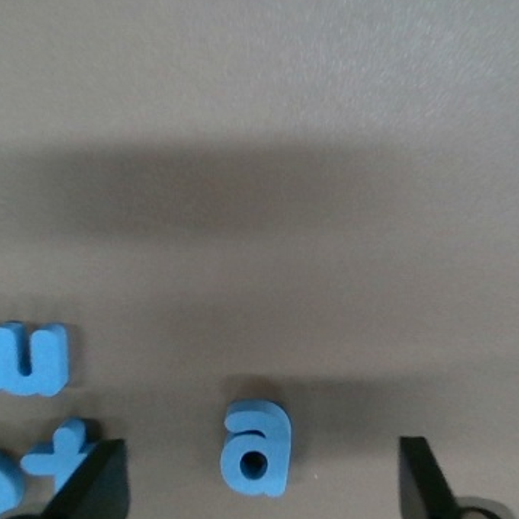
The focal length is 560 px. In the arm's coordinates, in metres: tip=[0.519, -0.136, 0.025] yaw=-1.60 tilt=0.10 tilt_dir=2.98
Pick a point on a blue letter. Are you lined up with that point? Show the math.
Blue letter: pixel (256, 454)
Going straight down, the gripper lands at: (267, 422)
Offset right in the picture ≈ -0.006 m
Offset up in the picture ≈ -0.016 m
Picture right, in the arm's axes = (cos(yaw), sin(yaw)) = (cos(-1.60), sin(-1.60)) = (-0.029, -1.000)
Picture up, in the arm's axes = (-sin(yaw), cos(yaw)) = (1.000, -0.029)
Move = offset right × picture right + offset up × picture up = -0.006 × (-0.029, -1.000) + (-0.016) × (1.000, -0.029) = (-0.016, 0.006) m
New position = tip + move = (0.519, -0.136) + (-0.016, 0.006) = (0.503, -0.130) m
Distance to move = √((-0.016)² + 0.006²) = 0.017 m
Lined up (within 0.02 m)? 0.017 < 0.02, so yes
